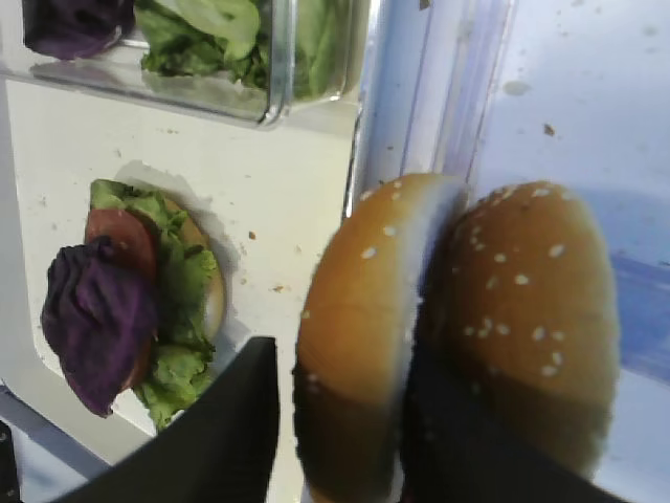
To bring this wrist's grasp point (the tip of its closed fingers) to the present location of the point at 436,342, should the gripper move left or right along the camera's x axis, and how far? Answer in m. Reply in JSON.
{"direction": "right", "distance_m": 0.022}

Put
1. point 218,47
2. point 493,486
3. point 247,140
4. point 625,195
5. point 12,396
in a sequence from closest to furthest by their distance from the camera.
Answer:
1. point 493,486
2. point 625,195
3. point 218,47
4. point 247,140
5. point 12,396

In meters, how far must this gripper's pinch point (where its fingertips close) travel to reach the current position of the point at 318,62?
0.101

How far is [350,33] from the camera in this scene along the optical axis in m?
0.176

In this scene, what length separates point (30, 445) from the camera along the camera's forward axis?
489 mm

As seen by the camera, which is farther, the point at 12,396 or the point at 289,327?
the point at 12,396

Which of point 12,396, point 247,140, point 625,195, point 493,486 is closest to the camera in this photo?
point 493,486

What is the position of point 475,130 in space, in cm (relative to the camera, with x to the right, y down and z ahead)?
(4.6, -3.5, 17.2)

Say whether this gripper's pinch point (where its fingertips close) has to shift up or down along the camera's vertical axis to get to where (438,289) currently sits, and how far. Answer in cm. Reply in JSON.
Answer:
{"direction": "up", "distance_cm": 2.1}

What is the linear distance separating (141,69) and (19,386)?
0.249m

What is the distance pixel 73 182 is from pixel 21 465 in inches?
14.56

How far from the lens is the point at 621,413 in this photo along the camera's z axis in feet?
0.567

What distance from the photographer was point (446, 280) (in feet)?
0.379

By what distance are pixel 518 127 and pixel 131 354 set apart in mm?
180

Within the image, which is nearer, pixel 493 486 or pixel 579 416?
pixel 493 486

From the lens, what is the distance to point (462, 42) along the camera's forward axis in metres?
0.166

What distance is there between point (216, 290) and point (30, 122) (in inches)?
6.23

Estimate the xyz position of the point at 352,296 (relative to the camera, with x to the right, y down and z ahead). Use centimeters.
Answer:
(0.2, 1.0, 8.7)

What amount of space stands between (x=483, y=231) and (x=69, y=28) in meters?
0.225

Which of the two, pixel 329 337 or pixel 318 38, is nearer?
pixel 329 337

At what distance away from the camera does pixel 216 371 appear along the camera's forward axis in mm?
268

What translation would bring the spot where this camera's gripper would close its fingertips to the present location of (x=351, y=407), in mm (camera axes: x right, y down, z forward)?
(2, -4, -33)

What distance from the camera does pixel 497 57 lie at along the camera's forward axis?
0.533 feet

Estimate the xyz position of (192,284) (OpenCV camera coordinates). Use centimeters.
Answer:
(-6.7, 2.2, 23.5)

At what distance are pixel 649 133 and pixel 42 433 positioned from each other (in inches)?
21.75

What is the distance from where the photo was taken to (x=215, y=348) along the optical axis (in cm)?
24.8

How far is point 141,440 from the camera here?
0.317 metres
